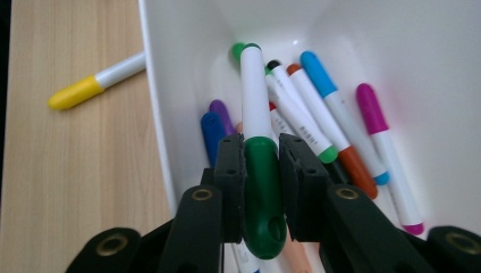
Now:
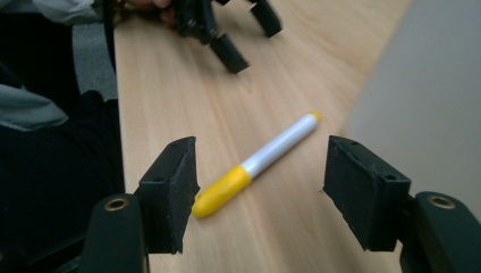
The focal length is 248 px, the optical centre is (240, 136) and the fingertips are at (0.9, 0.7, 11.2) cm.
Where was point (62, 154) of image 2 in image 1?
out of view
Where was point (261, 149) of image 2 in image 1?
[114, 66]
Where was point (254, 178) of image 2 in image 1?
[107, 88]
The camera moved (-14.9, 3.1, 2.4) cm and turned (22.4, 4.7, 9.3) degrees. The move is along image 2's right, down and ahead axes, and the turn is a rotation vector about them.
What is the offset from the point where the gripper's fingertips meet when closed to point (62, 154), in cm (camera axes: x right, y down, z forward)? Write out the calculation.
Same point in image 1: out of view, so can't triangulate
Depth ≈ 23.9 cm
Right of the camera ≈ -17.3 cm
Down from the camera ≈ 1.7 cm
From the fingertips = (right, down, depth) - fingertips = (-17.3, 1.7, 23.9) - (0.9, 0.7, 11.2) = (-18.2, 1.0, 12.7) cm
Would closing now pinch that exact spot? no
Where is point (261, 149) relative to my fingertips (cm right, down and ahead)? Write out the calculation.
Same point in image 1: (114, 66)
Lens distortion: small
With the camera's turn undone = (114, 66) rotated by (-22.4, -4.7, -9.3) degrees = (87, 187)
Parallax in x = 87 - 261 = -174 px
Pixels from centre = 87 - 240 = -153 px
Depth = (focal length * move right - pixels from centre * move ahead) / parallax = (248 * (-14.9) - (-153) * 2.4) / (-174) = (-3695.2 - (-367.2)) / (-174) = -3328 / (-174) = 19.1 cm
Right of the camera = (x - centre x) * depth / focal length = (261 - 240) * 19.1 / 248 = 1.6 cm
Down from the camera = (y - centre y) * depth / focal length = (149 - 136) * 19.1 / 248 = 1.0 cm
From the fingertips = (right, down, depth) - fingertips = (1.6, 1.0, 19.1) - (0.9, 0.7, 11.2) = (0.7, 0.3, 7.9) cm
Would closing now pinch that exact spot? no
